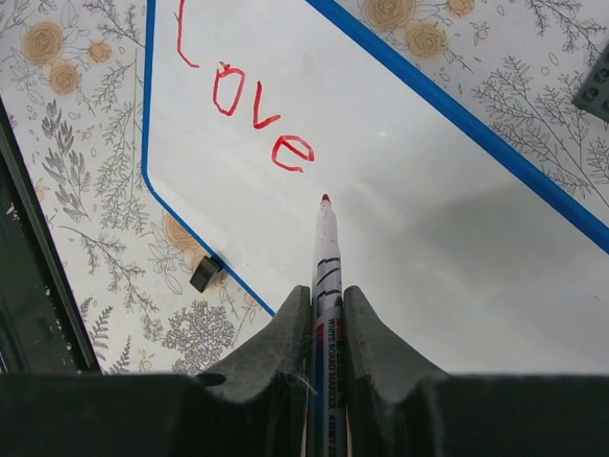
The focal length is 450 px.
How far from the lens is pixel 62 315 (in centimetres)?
38.2

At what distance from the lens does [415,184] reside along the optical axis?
0.186 m

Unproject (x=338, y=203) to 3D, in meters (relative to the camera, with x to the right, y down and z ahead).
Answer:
(0.017, -0.012, 0.223)

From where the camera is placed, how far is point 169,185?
0.326 m

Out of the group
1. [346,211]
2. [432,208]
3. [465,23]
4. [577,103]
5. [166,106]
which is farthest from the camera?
[465,23]

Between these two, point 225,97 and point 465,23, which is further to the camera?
point 465,23

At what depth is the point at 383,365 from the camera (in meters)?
0.081

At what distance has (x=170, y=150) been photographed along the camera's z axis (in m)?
0.302

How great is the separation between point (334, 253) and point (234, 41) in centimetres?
11.9

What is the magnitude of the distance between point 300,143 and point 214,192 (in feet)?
0.310

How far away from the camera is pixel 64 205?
0.392 meters

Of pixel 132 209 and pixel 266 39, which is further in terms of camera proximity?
pixel 132 209

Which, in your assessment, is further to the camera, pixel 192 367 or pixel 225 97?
pixel 192 367

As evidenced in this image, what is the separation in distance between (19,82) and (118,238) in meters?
0.172

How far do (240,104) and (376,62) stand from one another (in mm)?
87

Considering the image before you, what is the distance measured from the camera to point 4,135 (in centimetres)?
41.2

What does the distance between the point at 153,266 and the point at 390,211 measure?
0.775 feet

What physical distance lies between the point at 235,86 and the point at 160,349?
22.9 centimetres

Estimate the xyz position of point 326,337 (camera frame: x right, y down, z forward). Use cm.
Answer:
(0.6, 3.0, 12.4)

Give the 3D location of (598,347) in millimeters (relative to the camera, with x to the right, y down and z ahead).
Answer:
(115, 47, 169)

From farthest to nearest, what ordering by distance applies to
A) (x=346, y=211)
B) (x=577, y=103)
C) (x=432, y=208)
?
1. (x=577, y=103)
2. (x=346, y=211)
3. (x=432, y=208)

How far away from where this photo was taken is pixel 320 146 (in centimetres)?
21.1

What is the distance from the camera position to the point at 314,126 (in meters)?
0.208
